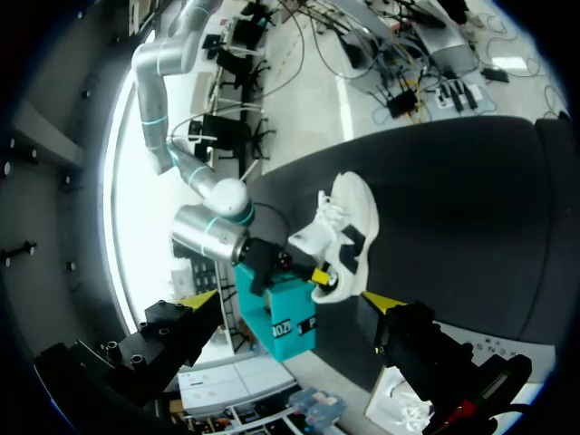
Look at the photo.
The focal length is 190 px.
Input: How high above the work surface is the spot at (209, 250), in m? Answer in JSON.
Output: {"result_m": 0.31}
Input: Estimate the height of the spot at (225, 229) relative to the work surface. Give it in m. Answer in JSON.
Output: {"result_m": 0.27}
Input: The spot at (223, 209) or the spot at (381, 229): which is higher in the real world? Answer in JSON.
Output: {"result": "spot at (223, 209)"}
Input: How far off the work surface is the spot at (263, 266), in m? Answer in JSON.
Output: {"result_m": 0.21}
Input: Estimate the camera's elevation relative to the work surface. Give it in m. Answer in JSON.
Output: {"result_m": 0.35}
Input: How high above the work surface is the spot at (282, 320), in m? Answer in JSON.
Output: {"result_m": 0.13}
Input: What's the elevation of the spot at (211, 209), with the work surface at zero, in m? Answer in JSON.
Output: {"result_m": 0.29}
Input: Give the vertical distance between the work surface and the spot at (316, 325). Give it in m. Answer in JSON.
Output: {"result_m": 0.00}
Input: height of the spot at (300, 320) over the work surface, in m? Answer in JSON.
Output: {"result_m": 0.07}
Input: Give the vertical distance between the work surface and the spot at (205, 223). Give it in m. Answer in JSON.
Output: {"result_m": 0.31}
